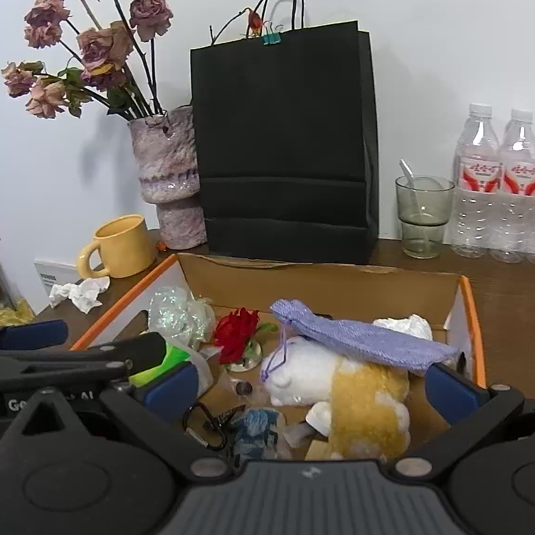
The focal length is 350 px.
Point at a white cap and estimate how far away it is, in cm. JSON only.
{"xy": [318, 412], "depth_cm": 25.8}
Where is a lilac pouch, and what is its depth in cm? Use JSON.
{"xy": [358, 338], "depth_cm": 25.9}
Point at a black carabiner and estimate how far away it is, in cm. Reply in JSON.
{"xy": [203, 423], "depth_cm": 27.1}
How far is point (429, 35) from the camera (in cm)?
38.1
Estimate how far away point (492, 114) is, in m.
0.41
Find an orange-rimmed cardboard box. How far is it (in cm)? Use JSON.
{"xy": [471, 300], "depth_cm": 27.9}
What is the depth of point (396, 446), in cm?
20.9
